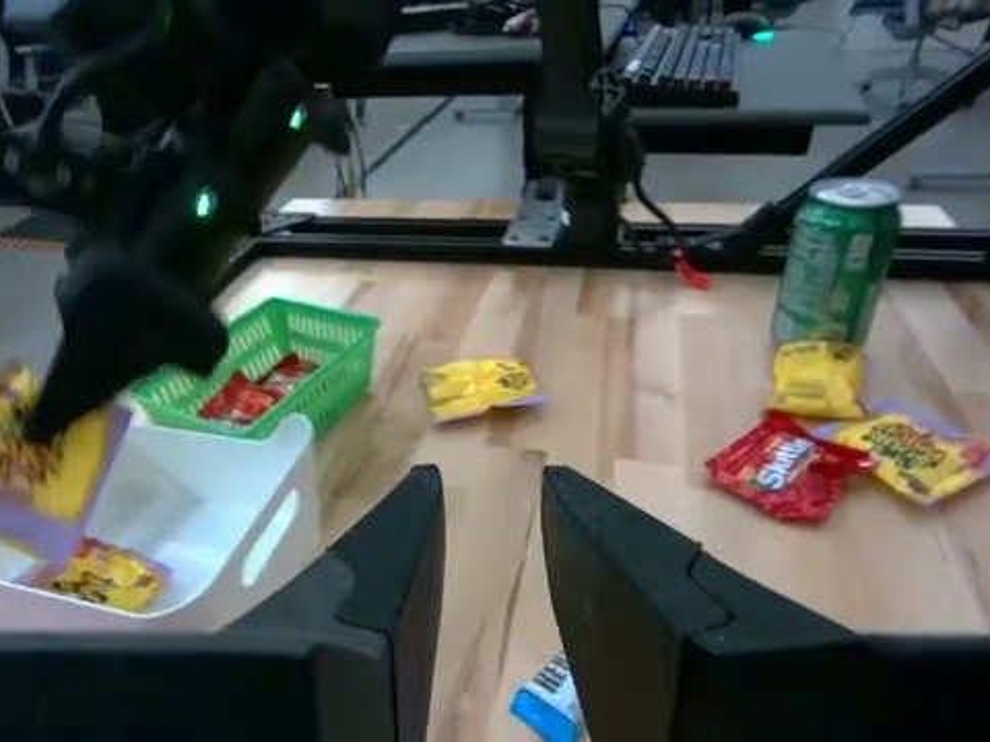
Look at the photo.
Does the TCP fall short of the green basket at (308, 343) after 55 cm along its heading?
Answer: nope
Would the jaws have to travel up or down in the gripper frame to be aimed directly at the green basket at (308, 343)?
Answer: down
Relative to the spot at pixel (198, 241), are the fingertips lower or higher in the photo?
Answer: lower
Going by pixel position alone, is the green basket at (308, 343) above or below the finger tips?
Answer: above
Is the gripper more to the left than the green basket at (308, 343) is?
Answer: nope
